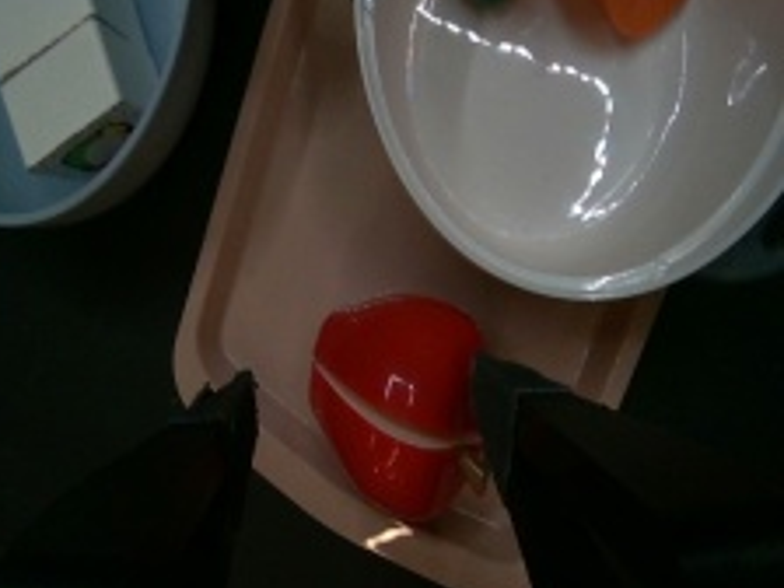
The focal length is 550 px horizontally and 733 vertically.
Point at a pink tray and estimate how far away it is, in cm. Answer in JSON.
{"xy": [313, 218], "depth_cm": 22.8}
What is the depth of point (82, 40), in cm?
18.7
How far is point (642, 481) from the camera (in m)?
0.08
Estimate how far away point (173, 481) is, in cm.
9.3
